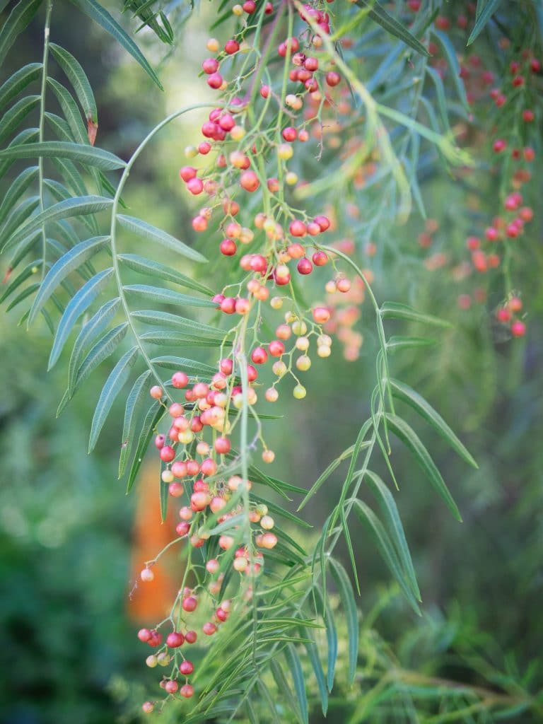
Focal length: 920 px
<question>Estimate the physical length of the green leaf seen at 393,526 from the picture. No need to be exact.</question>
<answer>5 cm</answer>
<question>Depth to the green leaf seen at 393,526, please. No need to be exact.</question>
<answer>31 cm</answer>
